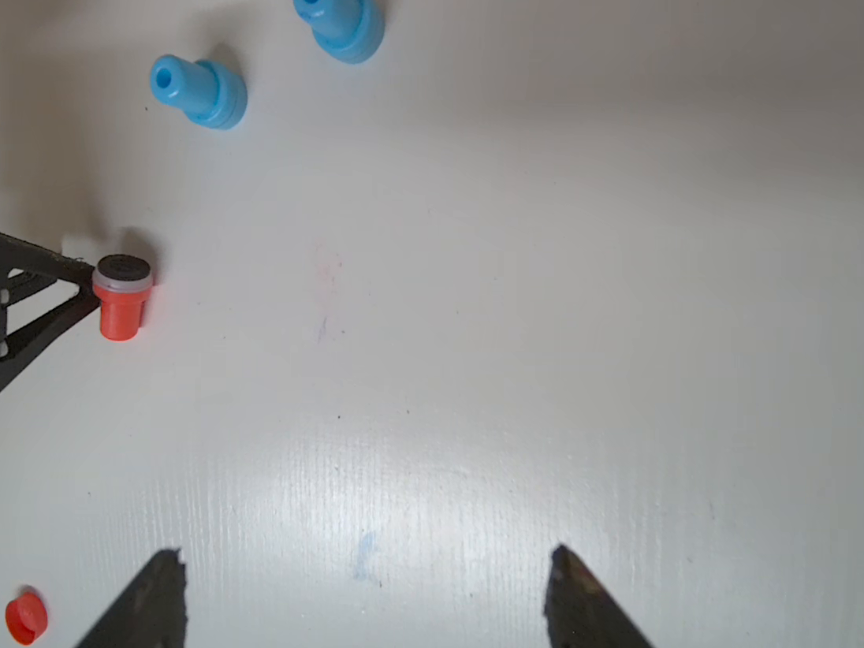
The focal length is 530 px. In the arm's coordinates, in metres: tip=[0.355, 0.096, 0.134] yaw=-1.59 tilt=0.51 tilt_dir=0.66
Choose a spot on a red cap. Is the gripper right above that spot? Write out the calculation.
Red cap: pixel (24, 612)
Spot straight below the gripper: (472, 399)
Offset right in the picture ≈ -0.264 m
Offset up in the picture ≈ -0.150 m
Picture right, in the arm's axes = (cos(yaw), sin(yaw)) = (cos(-1.59), sin(-1.59)) = (-0.019, -1.000)
Picture up, in the arm's axes = (-sin(yaw), cos(yaw)) = (1.000, -0.019)
Move = offset right · picture right + offset up · picture up = -0.264 · (-0.019, -1.000) + (-0.150) · (1.000, -0.019) = (-0.145, 0.267) m
Target = tip + move = (0.355, 0.096) + (-0.145, 0.267) = (0.210, 0.363) m
Length of the move = √((-0.145)² + 0.267²) = 0.304 m
Lined up (within 0.02 m)? 0.304 ≥ 0.02, so no
